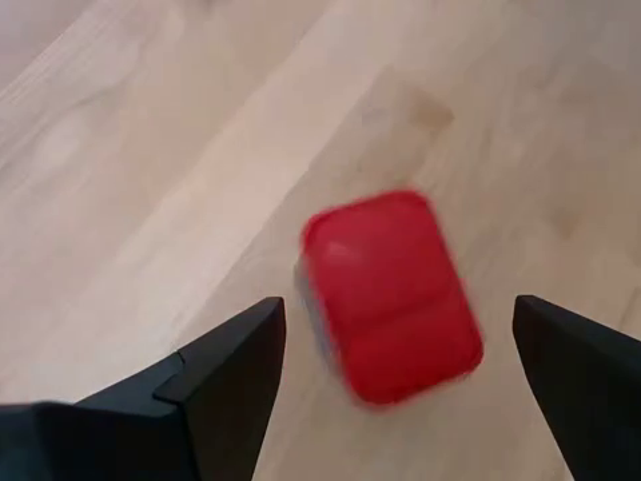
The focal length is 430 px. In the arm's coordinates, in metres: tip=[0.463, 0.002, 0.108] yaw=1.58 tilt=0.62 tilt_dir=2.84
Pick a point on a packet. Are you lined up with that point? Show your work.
Packet: pixel (390, 294)
Where the gripper would land if lowered straight down: (369, 325)
Gap right in the picture ≈ 0.007 m
Gap up in the picture ≈ 0.010 m
Picture right, in the arm's axes = (cos(yaw), sin(yaw)) = (cos(1.58), sin(1.58)) = (-0.009, 1.000)
Picture up, in the arm's axes = (-sin(yaw), cos(yaw)) = (-1.000, -0.009)
Move = gap right × picture right + gap up × picture up = 0.007 × (-0.009, 1.000) + 0.010 × (-1.000, -0.009) = (-0.010, 0.007) m
New position = tip + move = (0.463, 0.002) + (-0.010, 0.007) = (0.453, 0.009) m
Distance to move = √((-0.010)² + 0.007²) = 0.012 m
Lined up (within 0.02 m)? 0.012 < 0.02, so yes
